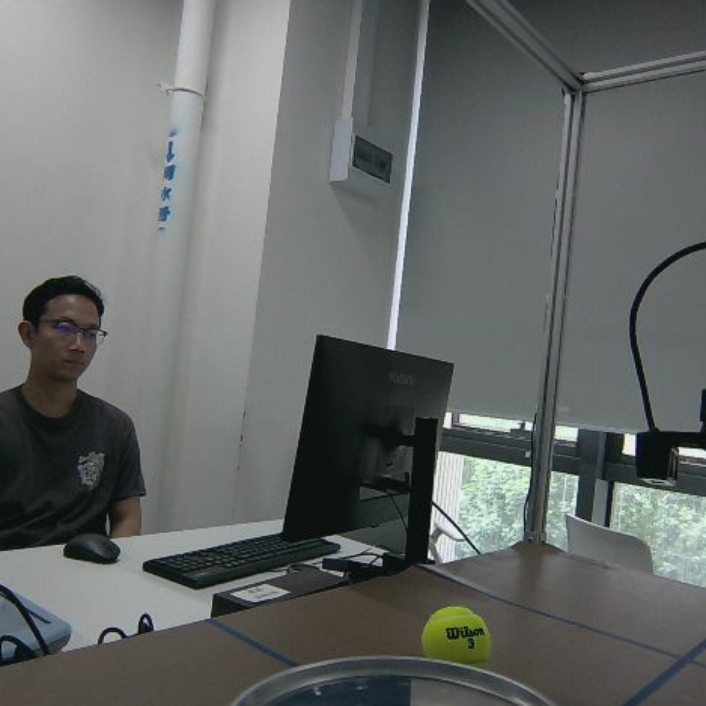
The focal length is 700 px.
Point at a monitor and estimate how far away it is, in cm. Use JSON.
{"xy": [375, 402], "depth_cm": 119.0}
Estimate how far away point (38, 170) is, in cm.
239.9
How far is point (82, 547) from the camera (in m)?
1.284
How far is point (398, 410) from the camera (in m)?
1.262
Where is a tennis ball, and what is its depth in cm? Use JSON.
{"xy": [456, 632], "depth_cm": 68.5}
